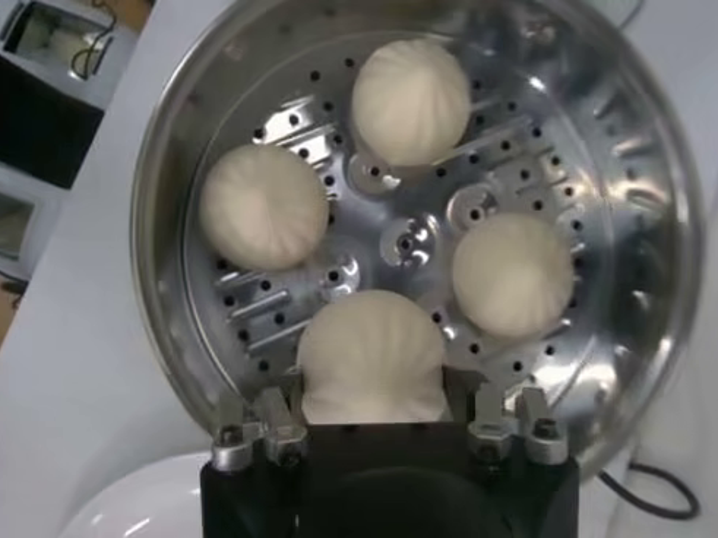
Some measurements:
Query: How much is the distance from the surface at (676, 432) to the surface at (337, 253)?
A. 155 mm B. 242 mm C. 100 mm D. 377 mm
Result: D.
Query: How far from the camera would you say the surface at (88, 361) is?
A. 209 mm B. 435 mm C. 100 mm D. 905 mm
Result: B.
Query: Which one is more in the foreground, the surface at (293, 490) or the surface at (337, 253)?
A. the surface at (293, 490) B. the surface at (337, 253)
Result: A.
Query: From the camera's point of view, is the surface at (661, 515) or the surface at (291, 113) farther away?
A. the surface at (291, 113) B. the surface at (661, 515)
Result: B.
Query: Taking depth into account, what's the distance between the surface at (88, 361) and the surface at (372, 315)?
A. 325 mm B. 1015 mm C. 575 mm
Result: A.
